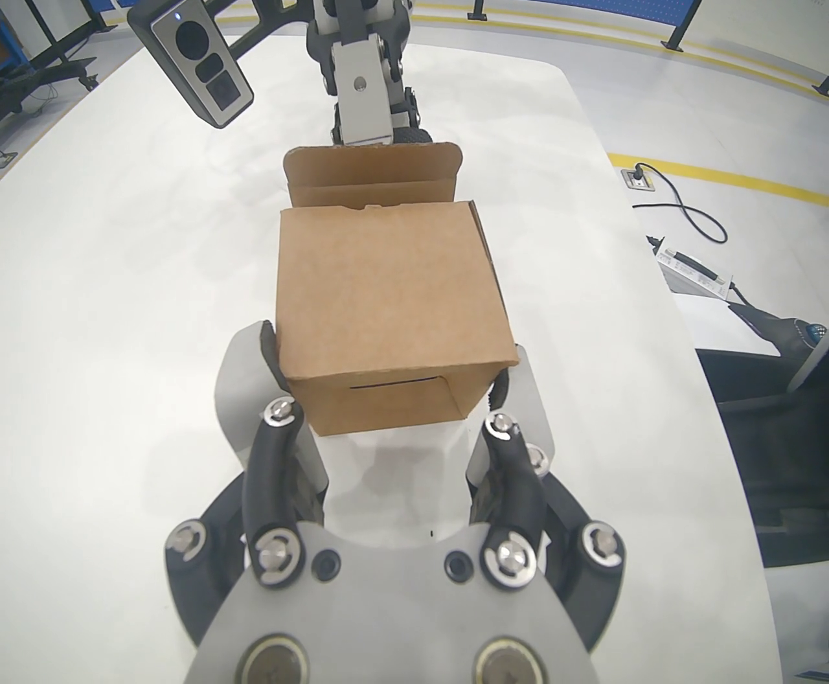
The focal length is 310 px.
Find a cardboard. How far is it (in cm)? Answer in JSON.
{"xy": [392, 326], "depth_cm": 10.6}
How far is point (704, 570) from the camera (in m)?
0.140
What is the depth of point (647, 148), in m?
1.350
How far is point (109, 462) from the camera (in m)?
0.152
